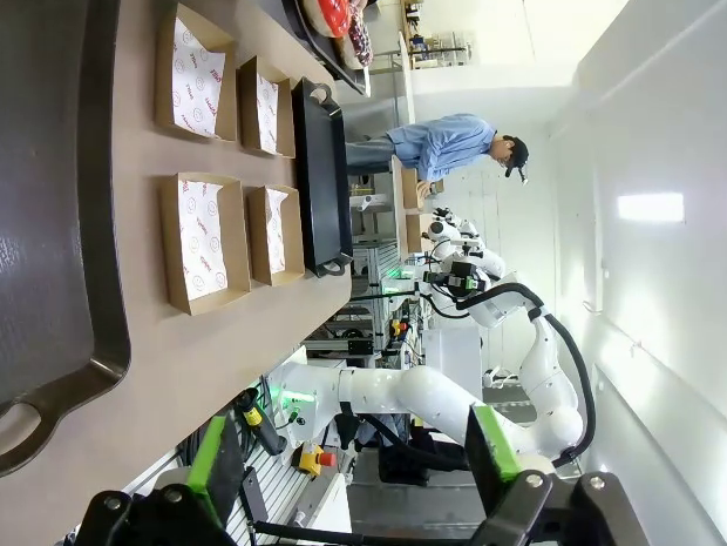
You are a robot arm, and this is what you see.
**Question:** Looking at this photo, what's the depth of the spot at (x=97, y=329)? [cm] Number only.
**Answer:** 29.8

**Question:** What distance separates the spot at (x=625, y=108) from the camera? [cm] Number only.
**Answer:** 276.1

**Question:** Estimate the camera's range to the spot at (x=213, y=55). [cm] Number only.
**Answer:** 47.1

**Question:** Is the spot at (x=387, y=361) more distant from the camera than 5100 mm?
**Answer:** No

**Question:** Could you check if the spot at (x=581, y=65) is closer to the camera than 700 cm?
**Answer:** Yes

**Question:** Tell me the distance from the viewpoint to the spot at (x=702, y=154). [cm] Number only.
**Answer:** 184.7

